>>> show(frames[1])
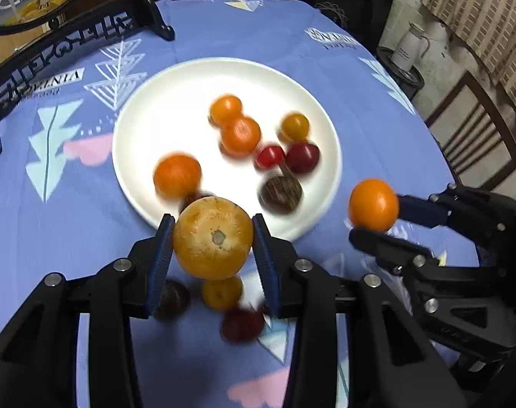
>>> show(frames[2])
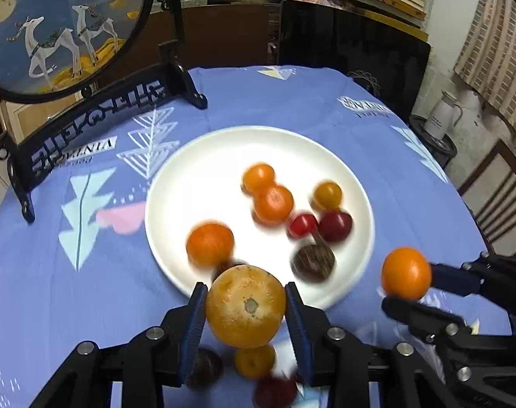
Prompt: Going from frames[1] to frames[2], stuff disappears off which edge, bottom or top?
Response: Bottom

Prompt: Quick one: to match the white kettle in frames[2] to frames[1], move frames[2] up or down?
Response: Up

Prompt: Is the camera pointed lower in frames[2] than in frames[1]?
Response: No

